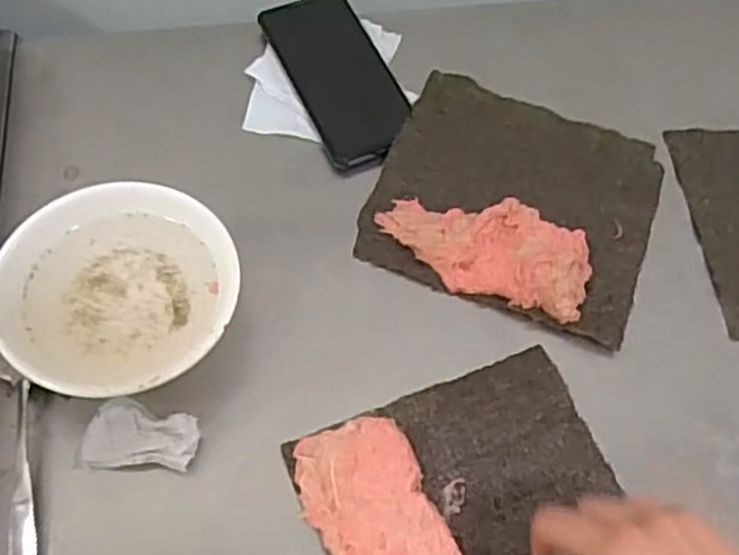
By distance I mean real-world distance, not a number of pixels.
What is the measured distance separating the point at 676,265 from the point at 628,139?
0.11 meters

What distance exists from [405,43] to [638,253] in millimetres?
256

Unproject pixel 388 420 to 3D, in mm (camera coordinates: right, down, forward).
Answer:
(12, 89, 457)

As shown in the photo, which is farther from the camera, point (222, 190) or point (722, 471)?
point (222, 190)

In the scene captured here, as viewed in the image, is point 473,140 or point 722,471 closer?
point 722,471

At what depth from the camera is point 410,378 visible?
478 mm

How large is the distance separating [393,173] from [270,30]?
0.17 meters

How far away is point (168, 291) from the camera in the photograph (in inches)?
19.09

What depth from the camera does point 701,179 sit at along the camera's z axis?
1.860ft

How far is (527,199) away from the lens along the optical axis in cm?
54.4

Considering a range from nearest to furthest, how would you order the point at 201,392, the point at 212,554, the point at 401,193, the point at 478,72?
the point at 212,554 < the point at 201,392 < the point at 401,193 < the point at 478,72

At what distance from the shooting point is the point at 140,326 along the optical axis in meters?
0.47

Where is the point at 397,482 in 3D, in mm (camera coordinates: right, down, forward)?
(17, 122, 439)

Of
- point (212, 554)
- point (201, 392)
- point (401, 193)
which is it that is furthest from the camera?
point (401, 193)

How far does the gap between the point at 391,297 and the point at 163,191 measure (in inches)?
6.61

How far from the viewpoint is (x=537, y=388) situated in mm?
476

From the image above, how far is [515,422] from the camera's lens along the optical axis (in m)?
0.46

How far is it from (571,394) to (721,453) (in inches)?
3.85

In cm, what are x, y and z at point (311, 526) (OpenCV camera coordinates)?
(-3.4, 14.5, 42.9)

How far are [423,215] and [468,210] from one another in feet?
0.11

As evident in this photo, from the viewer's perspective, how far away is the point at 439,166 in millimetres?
550

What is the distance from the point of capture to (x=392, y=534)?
1.396 feet
